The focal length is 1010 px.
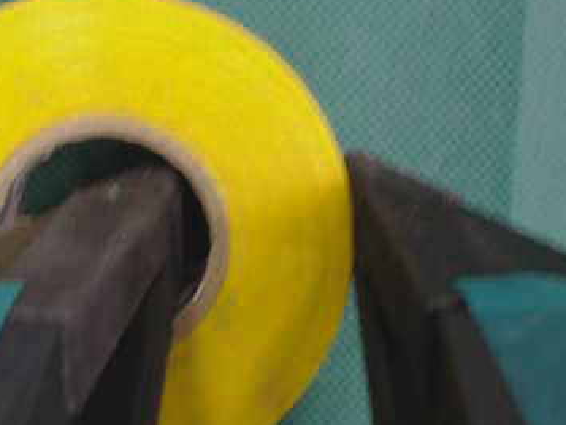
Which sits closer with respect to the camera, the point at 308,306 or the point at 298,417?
the point at 308,306

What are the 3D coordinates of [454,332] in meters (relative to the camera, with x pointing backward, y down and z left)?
(-0.088, 0.010, -0.015)

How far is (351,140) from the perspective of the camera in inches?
6.16

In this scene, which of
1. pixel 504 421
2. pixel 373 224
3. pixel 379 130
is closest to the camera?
pixel 504 421

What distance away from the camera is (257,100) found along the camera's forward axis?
0.128 meters

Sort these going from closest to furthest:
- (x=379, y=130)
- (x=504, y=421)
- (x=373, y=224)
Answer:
(x=504, y=421) → (x=373, y=224) → (x=379, y=130)

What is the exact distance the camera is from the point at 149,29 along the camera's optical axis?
12.5 centimetres

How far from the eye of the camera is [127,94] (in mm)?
126

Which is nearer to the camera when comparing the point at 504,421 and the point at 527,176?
the point at 504,421

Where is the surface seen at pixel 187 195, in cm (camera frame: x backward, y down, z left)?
(-13.9, -0.2, 1.3)

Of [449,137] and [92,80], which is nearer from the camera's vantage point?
[92,80]

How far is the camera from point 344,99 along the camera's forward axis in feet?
0.510

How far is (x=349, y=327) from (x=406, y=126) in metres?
0.033

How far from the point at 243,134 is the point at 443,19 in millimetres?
44

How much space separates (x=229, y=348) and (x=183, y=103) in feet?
0.109

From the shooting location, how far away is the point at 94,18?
0.124 m

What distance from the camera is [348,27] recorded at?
154 millimetres

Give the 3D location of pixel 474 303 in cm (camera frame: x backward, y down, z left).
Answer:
(-9.1, 0.8, -1.7)

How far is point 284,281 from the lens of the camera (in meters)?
0.134

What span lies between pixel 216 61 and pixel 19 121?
26 mm

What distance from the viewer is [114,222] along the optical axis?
110 millimetres

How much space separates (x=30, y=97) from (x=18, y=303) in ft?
0.148
